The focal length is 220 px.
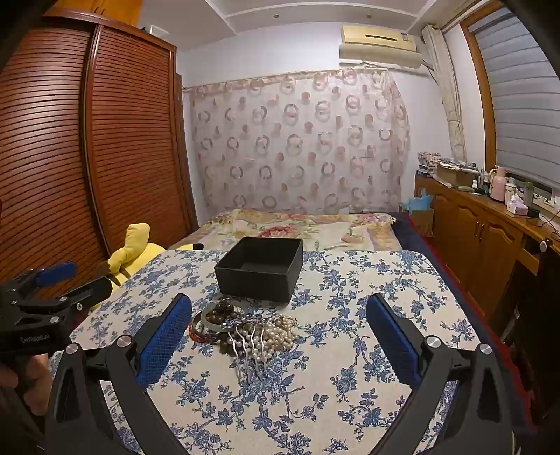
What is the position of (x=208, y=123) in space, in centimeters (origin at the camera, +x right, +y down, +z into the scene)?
(-78.2, -123.9, 205.4)

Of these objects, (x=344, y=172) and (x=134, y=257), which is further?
(x=344, y=172)

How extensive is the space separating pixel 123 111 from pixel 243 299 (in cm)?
111.5

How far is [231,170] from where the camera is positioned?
7.315 feet

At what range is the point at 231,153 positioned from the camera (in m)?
2.156

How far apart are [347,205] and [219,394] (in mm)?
2198

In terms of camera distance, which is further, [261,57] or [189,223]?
[261,57]

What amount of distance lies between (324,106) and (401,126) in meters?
0.808

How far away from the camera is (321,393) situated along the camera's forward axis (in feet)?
0.609

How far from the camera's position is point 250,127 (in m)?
2.023

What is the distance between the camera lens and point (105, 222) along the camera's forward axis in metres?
0.741

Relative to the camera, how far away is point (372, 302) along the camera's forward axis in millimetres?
102

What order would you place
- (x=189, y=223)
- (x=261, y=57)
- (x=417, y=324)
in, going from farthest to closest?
1. (x=261, y=57)
2. (x=189, y=223)
3. (x=417, y=324)

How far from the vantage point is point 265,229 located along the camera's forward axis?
141.6 centimetres

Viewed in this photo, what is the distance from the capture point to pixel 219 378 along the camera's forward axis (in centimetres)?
21.0

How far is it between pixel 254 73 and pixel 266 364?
244.7cm

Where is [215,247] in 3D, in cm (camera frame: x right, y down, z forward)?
(-34.7, 6.2, 113.5)

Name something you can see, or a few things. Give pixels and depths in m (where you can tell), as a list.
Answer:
- flowered desk (350, 350): 0.235 m
- pearl strand (280, 333)
- open black box (261, 267)
